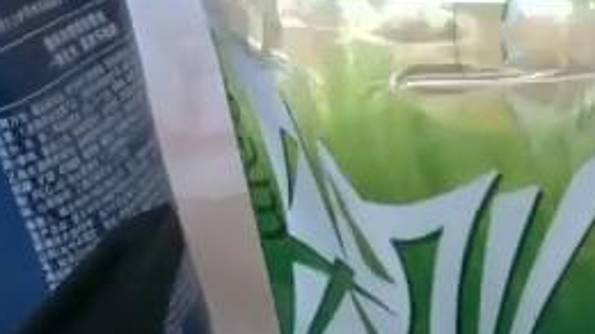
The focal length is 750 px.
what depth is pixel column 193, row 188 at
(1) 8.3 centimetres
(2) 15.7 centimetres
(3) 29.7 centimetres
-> 3
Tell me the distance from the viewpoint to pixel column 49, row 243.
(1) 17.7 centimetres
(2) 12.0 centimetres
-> 1
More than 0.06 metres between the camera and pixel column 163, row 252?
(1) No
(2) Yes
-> 2
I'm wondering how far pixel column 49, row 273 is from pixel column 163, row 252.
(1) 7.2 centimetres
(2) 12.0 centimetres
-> 1
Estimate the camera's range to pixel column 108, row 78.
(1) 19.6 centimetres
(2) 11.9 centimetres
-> 1
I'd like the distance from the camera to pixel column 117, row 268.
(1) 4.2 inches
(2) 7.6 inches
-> 1
